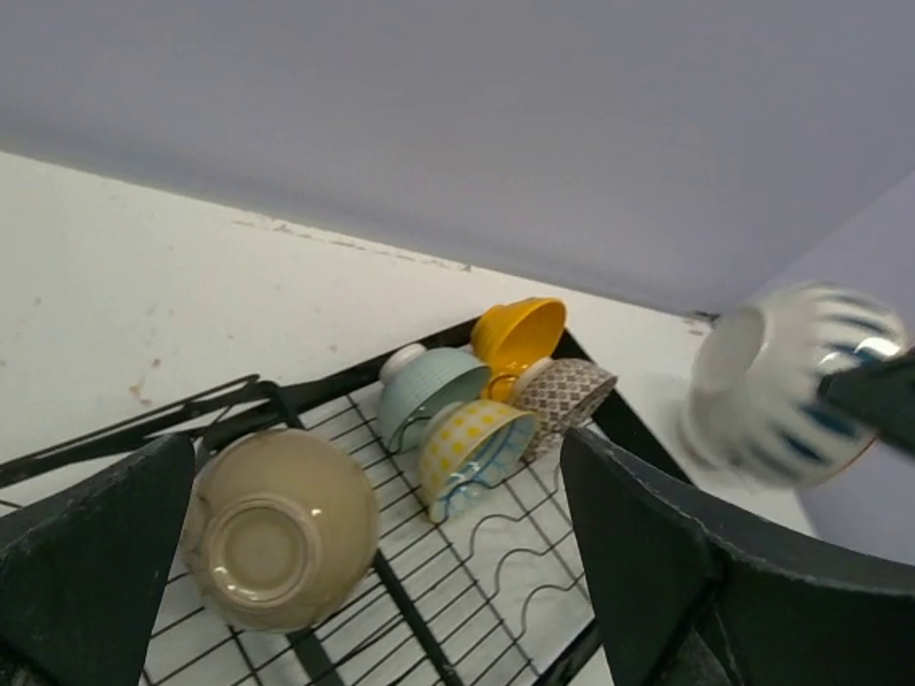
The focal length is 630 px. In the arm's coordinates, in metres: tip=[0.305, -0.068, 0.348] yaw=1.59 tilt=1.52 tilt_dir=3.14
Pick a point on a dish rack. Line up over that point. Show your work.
Dish rack: pixel (470, 615)
Where the gripper would land: (157, 683)
Gap right in the image ≈ 0.224 m
Gap up in the image ≈ 0.065 m
Image right, in the arm's axes = (cos(yaw), sin(yaw)) = (cos(1.59), sin(1.59)) = (-0.019, 1.000)
Image up, in the arm's axes = (-sin(yaw), cos(yaw)) = (-1.000, -0.019)
Move = gap right × image right + gap up × image up = 0.224 × (-0.019, 1.000) + 0.065 × (-1.000, -0.019) = (-0.069, 0.223) m
New position = tip + move = (0.305, -0.068) + (-0.069, 0.223) = (0.236, 0.155) m
Distance to move = √((-0.069)² + 0.223²) = 0.233 m
Lined up already (within 0.02 m)? 0.233 ≥ 0.02, so no
